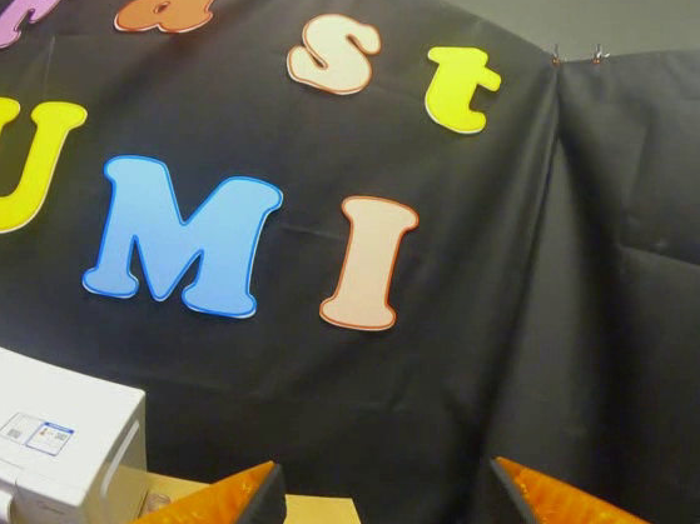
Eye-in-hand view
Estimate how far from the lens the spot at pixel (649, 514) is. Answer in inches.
15.0 inches.
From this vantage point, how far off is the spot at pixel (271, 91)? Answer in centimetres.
It's about 69.9 centimetres away.
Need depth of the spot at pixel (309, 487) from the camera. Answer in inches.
Its depth is about 28.2 inches.
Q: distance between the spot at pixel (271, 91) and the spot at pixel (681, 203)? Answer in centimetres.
Looks like 80.0 centimetres.
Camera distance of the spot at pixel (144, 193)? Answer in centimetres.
Approximately 63.7 centimetres.
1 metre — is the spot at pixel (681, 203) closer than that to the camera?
Yes.
